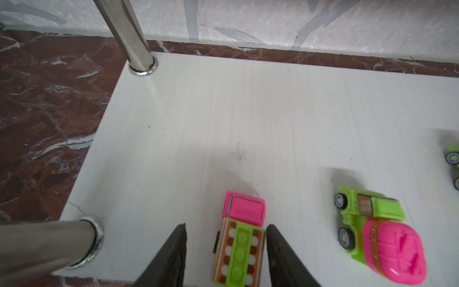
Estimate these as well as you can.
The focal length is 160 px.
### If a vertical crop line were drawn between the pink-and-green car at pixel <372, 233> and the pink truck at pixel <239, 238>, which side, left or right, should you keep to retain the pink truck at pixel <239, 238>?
left

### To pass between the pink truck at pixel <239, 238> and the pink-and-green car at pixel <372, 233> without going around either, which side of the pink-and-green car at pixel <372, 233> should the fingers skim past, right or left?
left

